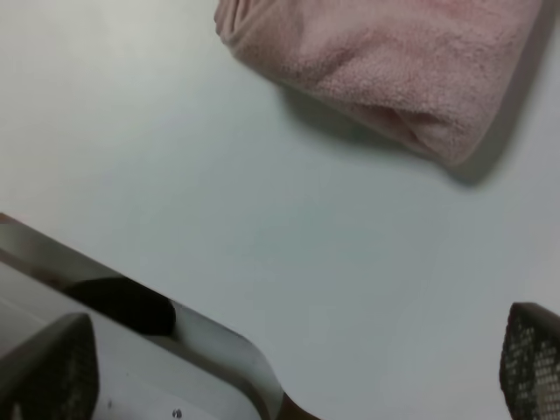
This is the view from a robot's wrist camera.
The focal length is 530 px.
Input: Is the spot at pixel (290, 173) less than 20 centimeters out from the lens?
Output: No
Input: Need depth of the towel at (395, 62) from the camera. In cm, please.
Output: 28.5
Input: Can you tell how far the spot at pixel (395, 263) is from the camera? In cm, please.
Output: 35.0
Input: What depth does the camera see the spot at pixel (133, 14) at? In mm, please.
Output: 360
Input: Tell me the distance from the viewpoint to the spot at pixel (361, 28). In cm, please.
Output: 28.5
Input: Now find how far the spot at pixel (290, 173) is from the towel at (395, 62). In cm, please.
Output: 10.3
